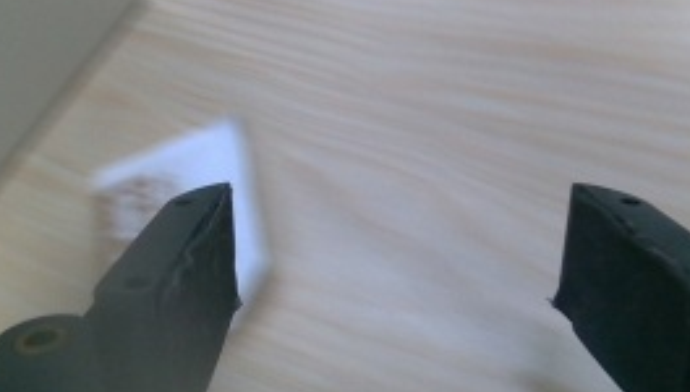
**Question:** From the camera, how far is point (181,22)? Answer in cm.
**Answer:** About 21.4 cm.

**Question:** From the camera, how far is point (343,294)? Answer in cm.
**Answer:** About 14.9 cm.

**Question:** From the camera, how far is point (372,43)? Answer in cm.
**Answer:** About 18.9 cm.

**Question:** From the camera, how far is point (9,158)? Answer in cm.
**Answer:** About 19.1 cm.

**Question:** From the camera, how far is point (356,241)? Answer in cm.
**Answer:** About 15.5 cm.

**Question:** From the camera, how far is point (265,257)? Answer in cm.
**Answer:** About 15.9 cm.

